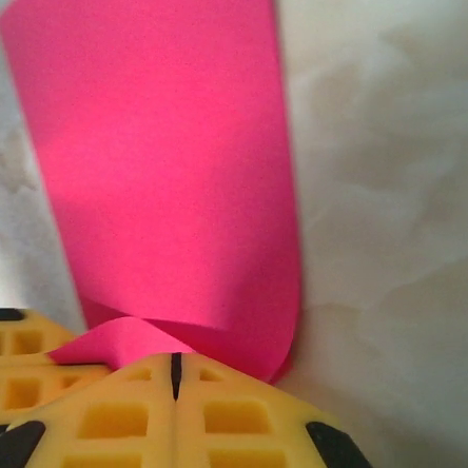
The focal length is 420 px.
How much do the fingers need to go left or right to get in line with the paper at (145, 64)?
left: 0.7 centimeters
The paper at (145, 64): how far above or below the gripper axis, as the wrist camera sees it?
up: 6.3 centimeters
fingertips to the paper at (145, 64), forward component along the gripper's axis only?
roughly 3.3 centimeters
